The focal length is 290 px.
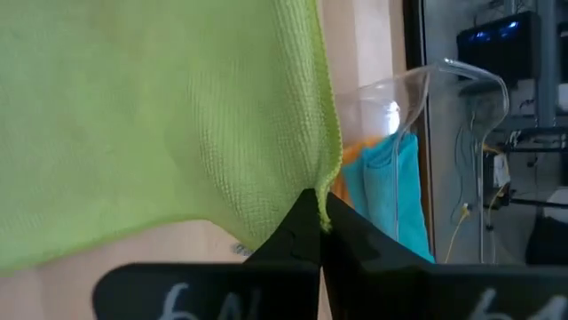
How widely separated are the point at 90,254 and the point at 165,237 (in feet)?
0.141

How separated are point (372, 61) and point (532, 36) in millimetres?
2597

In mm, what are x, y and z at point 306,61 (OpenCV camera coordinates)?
(10, -44, 128)

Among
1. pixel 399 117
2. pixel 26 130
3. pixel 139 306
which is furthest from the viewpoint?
pixel 399 117

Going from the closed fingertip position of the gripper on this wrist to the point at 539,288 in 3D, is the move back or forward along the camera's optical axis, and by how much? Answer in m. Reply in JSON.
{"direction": "back", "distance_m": 0.073}

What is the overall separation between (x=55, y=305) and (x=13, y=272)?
0.028m

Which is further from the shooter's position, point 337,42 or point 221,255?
point 337,42

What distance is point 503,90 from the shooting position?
2.473 metres

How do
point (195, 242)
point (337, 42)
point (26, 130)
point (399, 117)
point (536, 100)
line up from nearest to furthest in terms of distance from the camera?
point (26, 130) → point (195, 242) → point (337, 42) → point (399, 117) → point (536, 100)

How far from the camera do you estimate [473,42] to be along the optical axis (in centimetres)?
236.8

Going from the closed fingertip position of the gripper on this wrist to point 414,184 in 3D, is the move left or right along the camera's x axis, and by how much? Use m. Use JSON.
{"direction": "right", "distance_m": 0.120}

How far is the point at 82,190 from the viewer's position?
16.5 centimetres

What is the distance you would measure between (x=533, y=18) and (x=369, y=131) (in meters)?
2.651

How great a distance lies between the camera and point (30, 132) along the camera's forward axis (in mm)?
152

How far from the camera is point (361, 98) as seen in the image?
1.066 ft

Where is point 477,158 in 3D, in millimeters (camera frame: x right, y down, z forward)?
(1827, -23, 2723)

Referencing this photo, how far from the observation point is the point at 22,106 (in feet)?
0.490

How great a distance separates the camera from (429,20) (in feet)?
1.248

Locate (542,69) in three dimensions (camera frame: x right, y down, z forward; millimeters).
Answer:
(1935, -683, 2147)

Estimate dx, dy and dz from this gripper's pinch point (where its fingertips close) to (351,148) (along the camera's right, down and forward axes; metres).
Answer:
(0.060, -0.032, 0.193)

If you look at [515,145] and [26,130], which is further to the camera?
[515,145]

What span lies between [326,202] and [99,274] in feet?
0.511

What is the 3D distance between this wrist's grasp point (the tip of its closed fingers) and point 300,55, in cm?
6.8

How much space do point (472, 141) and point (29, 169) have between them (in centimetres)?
319.0

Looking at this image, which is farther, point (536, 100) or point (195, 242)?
point (536, 100)

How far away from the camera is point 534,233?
2627mm

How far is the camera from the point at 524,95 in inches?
94.69
